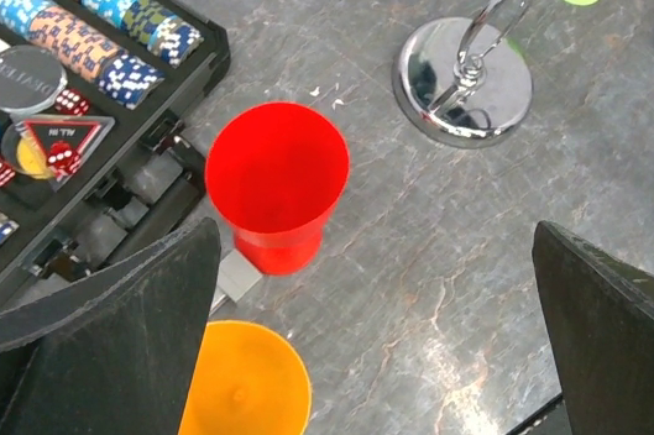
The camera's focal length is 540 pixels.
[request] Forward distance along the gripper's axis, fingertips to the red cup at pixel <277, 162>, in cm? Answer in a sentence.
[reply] Looking down the gripper's axis, the fingertips are behind the red cup at pixel <277, 162> by 15.3 centimeters.
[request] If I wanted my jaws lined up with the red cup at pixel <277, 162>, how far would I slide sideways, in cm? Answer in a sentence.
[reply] Measured left/right from the fingertips, the red cup at pixel <277, 162> sits 7.0 centimeters to the left.
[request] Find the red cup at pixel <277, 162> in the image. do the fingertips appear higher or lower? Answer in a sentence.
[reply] In the image, the fingertips appear lower than the red cup at pixel <277, 162>.
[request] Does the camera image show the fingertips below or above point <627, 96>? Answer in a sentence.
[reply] In the camera image, the fingertips are below point <627, 96>.
